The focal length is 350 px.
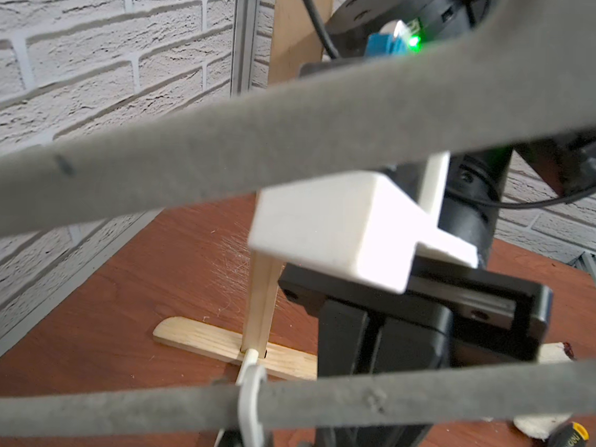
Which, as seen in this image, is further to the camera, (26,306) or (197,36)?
(197,36)

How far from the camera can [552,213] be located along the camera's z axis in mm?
673

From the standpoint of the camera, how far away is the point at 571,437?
0.383m

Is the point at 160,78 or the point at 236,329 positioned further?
the point at 160,78

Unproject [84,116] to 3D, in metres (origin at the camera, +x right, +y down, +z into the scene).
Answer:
(-0.245, -0.114, 0.396)

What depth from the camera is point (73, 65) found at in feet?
1.196

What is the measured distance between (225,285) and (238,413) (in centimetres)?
40.3

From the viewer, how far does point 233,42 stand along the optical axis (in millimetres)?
650

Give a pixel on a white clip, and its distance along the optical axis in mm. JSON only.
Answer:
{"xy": [252, 403], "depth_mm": 79}

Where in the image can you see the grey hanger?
(173,158)

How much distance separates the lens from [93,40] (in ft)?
1.239

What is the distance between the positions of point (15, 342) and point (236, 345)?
0.809 feet

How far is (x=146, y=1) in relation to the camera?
1.414ft

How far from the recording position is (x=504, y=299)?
136 mm

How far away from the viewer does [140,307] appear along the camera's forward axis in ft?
1.395

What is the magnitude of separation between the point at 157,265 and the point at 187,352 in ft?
0.429

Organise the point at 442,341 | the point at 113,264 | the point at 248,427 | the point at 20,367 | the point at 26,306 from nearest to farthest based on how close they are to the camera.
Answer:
the point at 248,427 < the point at 442,341 < the point at 20,367 < the point at 26,306 < the point at 113,264

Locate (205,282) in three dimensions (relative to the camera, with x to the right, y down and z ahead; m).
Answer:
(-0.124, 0.074, 0.469)

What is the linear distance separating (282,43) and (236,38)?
0.523 metres
